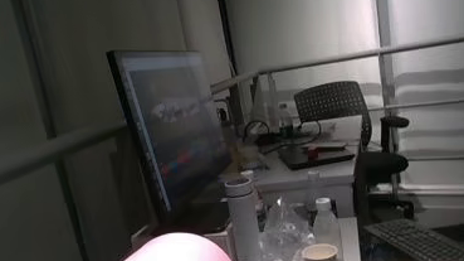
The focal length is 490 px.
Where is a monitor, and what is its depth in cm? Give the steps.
Location: (162, 87)
Endpoints: (152, 52), (197, 195)
Apparent size = √((197 - 152)² + (195 - 52)²) = 150 px
Physical size ≈ 35.8 cm
Distance from the camera = focal length · physical size / apparent size = 490 · 35.8 / 150 = 116.9 cm
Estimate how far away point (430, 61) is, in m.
2.732
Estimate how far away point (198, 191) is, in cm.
124.5
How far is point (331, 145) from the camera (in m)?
1.766
